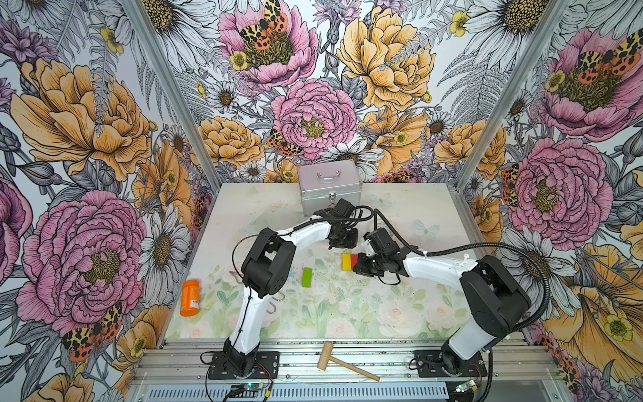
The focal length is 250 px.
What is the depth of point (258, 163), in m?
1.167
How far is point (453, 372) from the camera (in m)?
0.687
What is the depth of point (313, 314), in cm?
84.7
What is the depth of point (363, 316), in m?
0.849
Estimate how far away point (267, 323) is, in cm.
83.2
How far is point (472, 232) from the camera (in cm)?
109.5
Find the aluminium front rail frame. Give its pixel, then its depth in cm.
(360, 367), 76.3 cm
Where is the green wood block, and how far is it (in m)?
(307, 274), 0.939 m
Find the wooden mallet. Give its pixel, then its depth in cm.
(326, 358), 75.1 cm
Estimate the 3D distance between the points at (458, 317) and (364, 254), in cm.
37.9
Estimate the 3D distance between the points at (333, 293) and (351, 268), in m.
0.108
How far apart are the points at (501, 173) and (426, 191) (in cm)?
31.6
